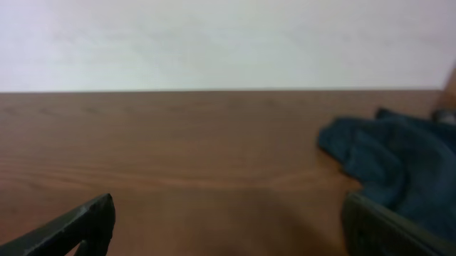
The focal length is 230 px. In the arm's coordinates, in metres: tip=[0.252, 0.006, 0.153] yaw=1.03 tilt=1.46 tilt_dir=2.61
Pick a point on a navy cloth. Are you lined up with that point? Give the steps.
Navy cloth: pixel (393, 149)
Spot straight below the gripper: below the image
Error right in the image ≈ 0.239 m
Error up in the image ≈ 0.211 m
Image right, in the arm's axes = (cos(yaw), sin(yaw)) = (cos(1.03), sin(1.03)) = (0.515, 0.857)
Image up, in the arm's axes = (-sin(yaw), cos(yaw)) = (-0.857, 0.515)
Move = error right × image right + error up × image up = 0.239 × (0.515, 0.857) + 0.211 × (-0.857, 0.515) = (-0.058, 0.313) m
Target = tip + move = (0.252, 0.006) + (-0.058, 0.313) = (0.194, 0.319) m
Length of the move = √((-0.058)² + 0.313²) = 0.318 m
Lined up (within 0.02 m)? 0.318 ≥ 0.02, so no
